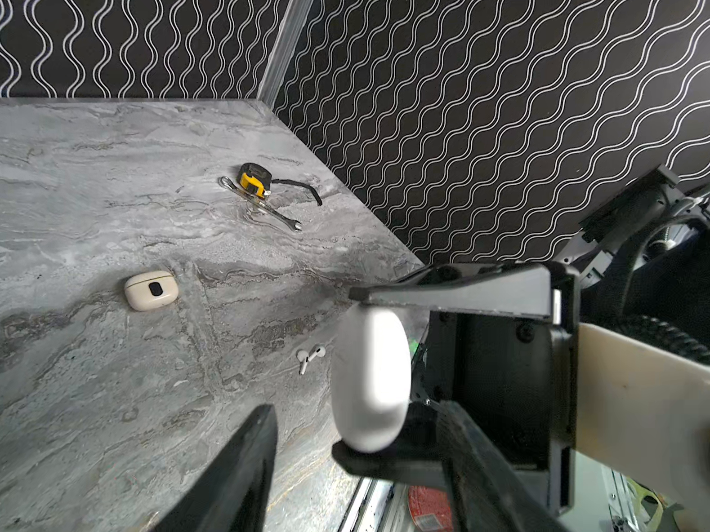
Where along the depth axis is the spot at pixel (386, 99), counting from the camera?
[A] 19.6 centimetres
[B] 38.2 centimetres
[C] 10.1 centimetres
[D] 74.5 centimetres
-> [D] 74.5 centimetres
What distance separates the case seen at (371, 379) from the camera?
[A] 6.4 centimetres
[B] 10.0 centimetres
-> [B] 10.0 centimetres
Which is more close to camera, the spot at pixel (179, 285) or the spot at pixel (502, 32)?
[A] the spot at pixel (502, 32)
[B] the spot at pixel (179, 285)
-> [B] the spot at pixel (179, 285)
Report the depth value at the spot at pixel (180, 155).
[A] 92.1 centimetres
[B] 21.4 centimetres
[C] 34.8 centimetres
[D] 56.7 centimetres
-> [D] 56.7 centimetres
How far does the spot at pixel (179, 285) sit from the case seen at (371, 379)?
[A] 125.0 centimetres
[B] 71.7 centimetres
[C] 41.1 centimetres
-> [C] 41.1 centimetres
